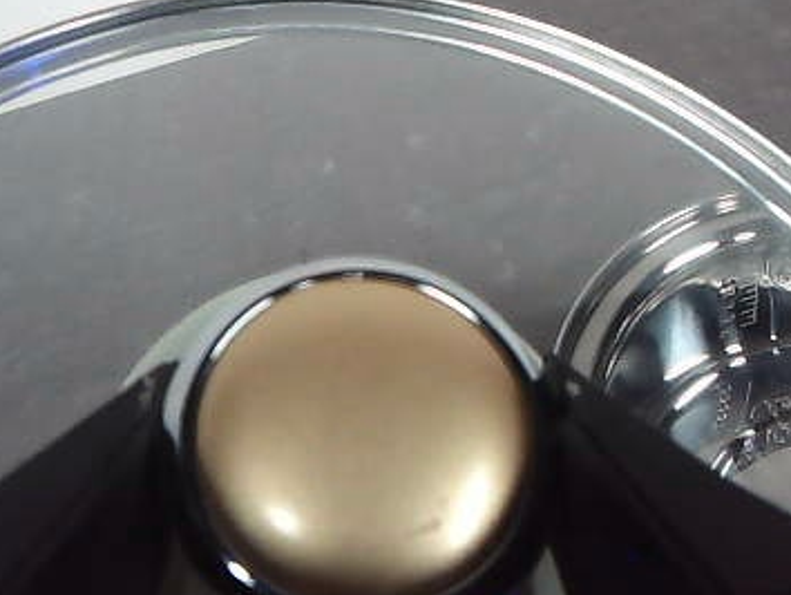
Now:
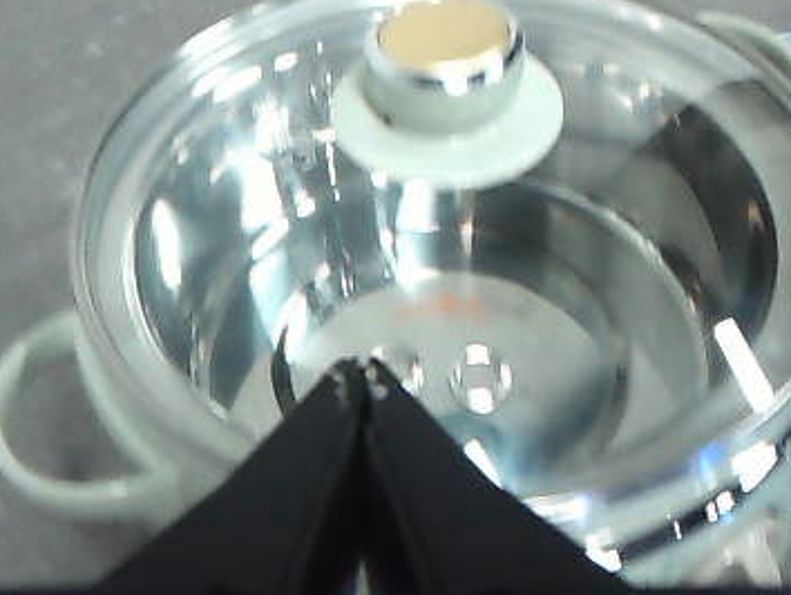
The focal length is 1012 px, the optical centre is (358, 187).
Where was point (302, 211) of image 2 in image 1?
[734, 365]
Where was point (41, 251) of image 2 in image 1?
hidden
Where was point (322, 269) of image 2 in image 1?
[752, 416]
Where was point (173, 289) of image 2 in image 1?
hidden
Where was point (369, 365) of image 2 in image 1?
on the gripper
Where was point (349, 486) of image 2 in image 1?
on the gripper
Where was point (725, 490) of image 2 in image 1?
out of view
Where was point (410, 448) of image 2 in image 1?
on the gripper
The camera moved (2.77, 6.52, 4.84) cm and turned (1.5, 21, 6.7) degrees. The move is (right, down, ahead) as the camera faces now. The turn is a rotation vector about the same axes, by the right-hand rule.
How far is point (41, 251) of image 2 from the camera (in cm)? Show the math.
Match in image 1: hidden, so can't triangulate
Depth by eye ≈ 50.4 cm
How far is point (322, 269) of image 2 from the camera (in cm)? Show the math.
Match in image 1: (752, 416)
Lens distortion: small
With the camera's turn undone = (752, 416) rotated by (-1.5, -21, -6.7) degrees = (388, 403)
Parallax in y = 403 - 269 = 134 px
Pixels from centre = 403 - 187 = 216 px
Depth = (focal length · move down - pixels from centre · move ahead) / parallax = (1012 · 6.52 - 216 · 4.84) / 134 = (6598.24 - 1045.44) / 134 = 5552.8 / 134 = 41.4 cm
